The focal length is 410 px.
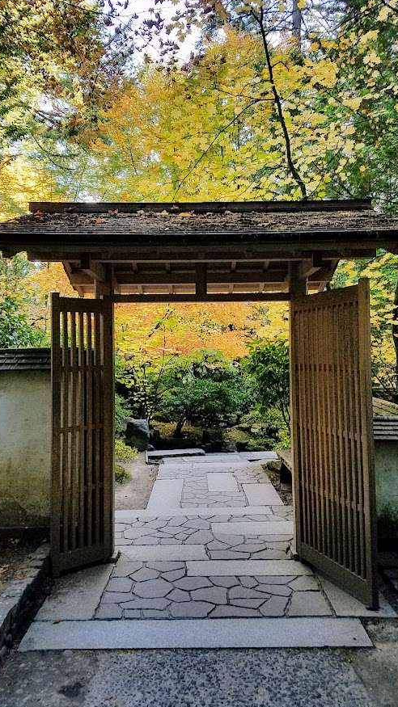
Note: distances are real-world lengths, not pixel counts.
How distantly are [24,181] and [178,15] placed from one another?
24.1 ft

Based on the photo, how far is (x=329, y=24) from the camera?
9.88m

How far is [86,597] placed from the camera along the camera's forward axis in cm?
375

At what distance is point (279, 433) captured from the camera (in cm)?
892

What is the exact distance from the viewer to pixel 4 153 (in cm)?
1015

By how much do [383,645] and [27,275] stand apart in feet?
40.0

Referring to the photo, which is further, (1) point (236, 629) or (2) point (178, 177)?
(2) point (178, 177)

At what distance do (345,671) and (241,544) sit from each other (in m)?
2.19

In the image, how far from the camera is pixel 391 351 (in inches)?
344

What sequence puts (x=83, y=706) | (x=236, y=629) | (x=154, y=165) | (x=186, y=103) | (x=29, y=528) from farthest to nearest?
(x=154, y=165), (x=186, y=103), (x=29, y=528), (x=236, y=629), (x=83, y=706)

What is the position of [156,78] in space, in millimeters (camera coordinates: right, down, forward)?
(-1060, -6863, 10094)

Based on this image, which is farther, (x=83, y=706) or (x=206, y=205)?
(x=206, y=205)

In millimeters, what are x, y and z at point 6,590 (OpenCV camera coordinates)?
(-1625, 1996, 3444)

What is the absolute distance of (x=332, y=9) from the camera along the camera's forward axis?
373 inches

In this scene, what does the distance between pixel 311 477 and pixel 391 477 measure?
0.91 m

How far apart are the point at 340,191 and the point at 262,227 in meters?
6.53

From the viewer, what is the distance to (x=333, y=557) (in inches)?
157

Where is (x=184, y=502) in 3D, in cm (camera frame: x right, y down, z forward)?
(-24, 244, 667)

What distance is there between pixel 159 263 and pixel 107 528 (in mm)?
3078

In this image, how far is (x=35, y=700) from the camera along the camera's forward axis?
2.59 metres

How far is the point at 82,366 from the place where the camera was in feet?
14.2

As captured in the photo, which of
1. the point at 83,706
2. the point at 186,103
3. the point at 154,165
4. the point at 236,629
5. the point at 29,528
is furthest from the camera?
the point at 154,165

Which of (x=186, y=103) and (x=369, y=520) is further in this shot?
(x=186, y=103)
